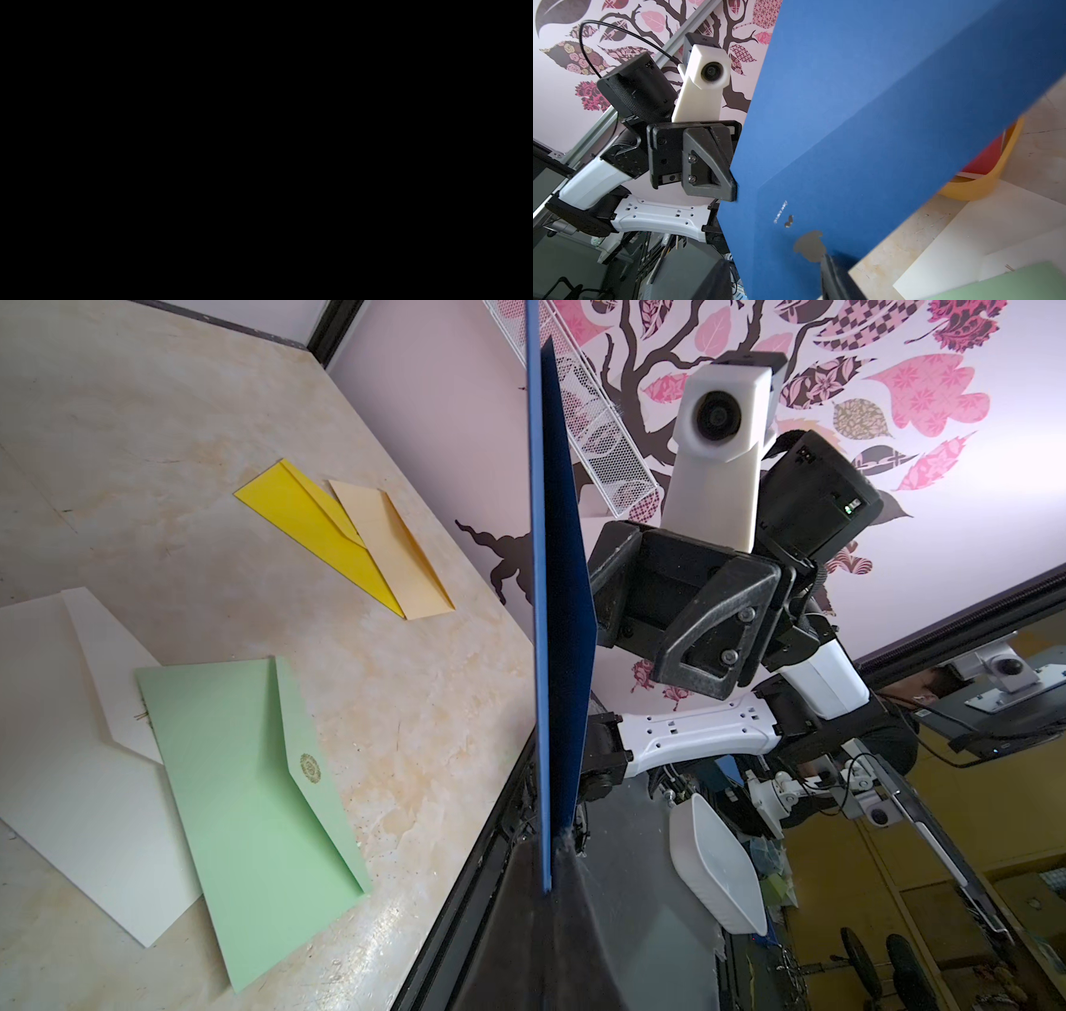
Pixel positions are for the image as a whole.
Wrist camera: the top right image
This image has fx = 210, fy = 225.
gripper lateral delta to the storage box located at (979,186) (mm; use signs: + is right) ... 277
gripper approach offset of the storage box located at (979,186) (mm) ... 174
